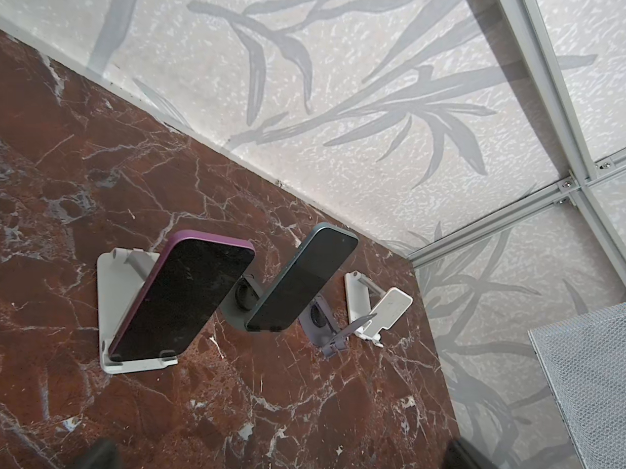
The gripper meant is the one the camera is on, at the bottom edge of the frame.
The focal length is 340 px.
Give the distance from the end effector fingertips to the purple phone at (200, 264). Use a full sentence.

The gap between the jaw tips and the purple phone at (200, 264) is about 172 mm.

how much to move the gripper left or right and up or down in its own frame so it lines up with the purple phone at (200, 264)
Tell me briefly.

Go 56 mm to the left and 23 mm down.

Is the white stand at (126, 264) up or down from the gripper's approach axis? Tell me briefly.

The gripper should go down.

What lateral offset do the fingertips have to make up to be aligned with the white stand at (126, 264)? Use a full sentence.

In the left-right direction, the white stand at (126, 264) is displaced from the claw by 152 mm to the left.

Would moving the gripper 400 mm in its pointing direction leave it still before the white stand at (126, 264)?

no

